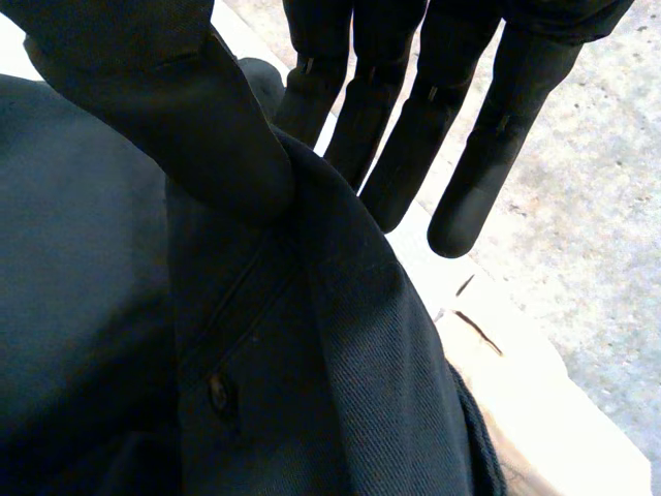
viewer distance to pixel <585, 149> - 0.574 m
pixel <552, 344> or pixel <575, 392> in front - pixel <575, 392>
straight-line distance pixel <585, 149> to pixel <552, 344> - 0.313 m
